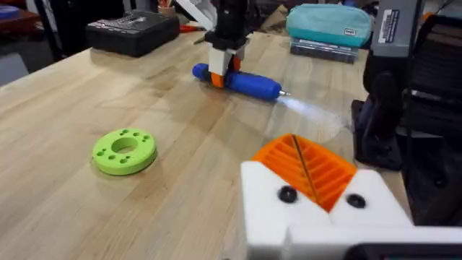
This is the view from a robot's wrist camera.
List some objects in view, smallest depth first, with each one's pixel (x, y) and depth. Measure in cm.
1. green round disc: [124, 152], 40.6 cm
2. black plastic case: [137, 34], 68.0 cm
3. teal pencil case: [332, 24], 73.7 cm
4. clear plastic case: [306, 48], 76.2 cm

